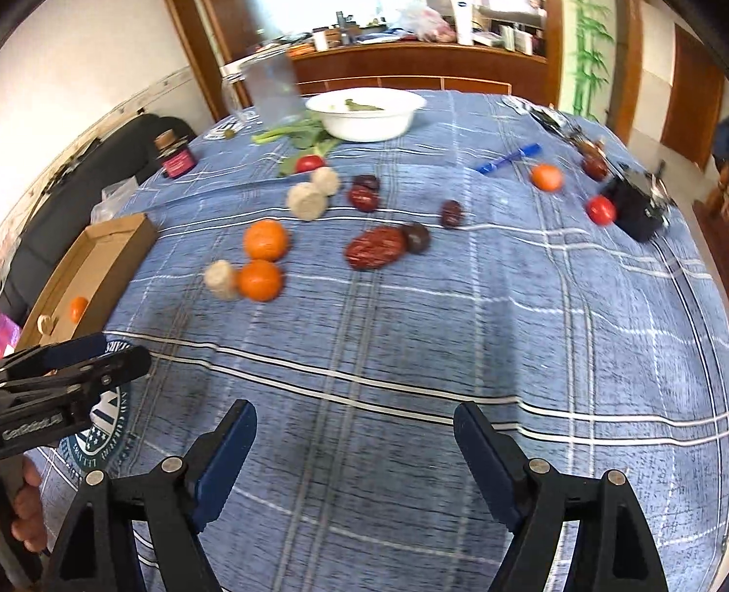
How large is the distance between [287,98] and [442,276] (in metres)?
0.39

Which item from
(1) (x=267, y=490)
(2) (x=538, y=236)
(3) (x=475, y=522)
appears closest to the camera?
(3) (x=475, y=522)

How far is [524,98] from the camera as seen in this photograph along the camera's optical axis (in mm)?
640

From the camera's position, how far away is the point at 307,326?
0.20 metres

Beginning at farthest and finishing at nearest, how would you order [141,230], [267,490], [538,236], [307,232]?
[141,230] > [307,232] > [538,236] > [267,490]

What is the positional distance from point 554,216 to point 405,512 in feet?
0.84

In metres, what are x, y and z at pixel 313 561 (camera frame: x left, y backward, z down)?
(0.025, -0.106, 0.135)

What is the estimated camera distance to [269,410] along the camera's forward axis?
0.540 feet

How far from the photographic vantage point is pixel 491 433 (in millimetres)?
81

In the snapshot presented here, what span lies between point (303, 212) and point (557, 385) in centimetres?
23.9

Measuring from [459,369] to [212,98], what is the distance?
1652mm

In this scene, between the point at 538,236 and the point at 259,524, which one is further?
the point at 538,236

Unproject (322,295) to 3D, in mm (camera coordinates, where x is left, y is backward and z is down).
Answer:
(30, -211, 0)

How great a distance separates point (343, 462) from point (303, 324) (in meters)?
0.10

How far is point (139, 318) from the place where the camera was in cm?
23.2

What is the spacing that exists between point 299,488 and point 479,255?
0.20m

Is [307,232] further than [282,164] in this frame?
No

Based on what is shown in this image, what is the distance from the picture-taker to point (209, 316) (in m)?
0.22

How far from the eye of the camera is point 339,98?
0.37 m

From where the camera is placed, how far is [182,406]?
17.1 centimetres

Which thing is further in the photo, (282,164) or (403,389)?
(282,164)

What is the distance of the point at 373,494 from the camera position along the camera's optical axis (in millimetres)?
128

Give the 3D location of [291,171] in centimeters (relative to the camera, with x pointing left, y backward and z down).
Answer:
(8.0, -30.6, -14.0)
